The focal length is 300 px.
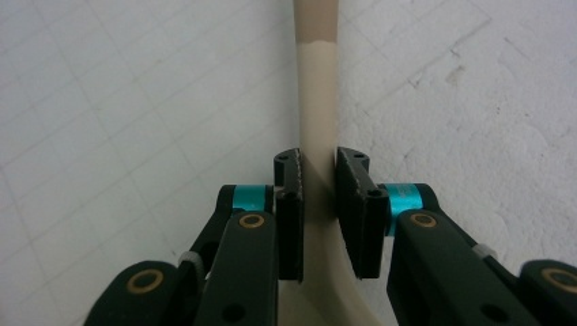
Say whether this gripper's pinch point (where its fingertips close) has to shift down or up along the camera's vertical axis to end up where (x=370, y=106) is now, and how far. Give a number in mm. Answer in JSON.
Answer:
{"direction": "up", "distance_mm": 32}

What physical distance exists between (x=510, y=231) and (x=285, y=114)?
0.10 meters

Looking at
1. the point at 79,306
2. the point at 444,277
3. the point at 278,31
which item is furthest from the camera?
the point at 278,31

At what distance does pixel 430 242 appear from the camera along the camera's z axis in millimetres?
61

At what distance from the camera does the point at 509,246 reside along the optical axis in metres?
0.10

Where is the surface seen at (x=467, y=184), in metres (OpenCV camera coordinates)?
(0.068, 0.008, 0.111)

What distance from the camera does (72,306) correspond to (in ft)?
0.37

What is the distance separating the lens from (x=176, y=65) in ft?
0.45

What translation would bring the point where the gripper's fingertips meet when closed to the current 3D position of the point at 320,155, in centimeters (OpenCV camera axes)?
(0.2, -1.1, -1.4)

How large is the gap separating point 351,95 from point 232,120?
0.05 metres

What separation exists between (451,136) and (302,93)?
63 mm

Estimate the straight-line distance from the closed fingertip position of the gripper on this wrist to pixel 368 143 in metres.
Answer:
0.03

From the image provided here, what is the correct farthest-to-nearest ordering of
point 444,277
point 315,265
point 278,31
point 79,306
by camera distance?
point 278,31, point 79,306, point 315,265, point 444,277

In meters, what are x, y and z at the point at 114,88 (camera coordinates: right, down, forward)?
(-0.081, -0.035, 0.138)

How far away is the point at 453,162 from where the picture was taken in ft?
0.38

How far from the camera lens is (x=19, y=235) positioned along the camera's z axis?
0.12 m

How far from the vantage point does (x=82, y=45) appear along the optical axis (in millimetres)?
146

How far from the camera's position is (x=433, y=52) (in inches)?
5.03

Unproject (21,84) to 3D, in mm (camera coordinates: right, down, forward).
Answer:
(-131, -39, 144)

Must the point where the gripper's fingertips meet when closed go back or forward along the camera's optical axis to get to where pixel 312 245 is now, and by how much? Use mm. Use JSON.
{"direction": "back", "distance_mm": 21}

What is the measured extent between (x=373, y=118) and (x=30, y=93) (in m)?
0.16

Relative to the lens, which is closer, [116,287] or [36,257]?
[116,287]

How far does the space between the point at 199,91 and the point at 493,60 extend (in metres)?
0.13

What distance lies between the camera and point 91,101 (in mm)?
137

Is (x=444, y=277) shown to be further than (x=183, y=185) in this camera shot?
No

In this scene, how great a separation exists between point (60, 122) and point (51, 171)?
0.02 meters

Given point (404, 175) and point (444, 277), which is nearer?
point (444, 277)
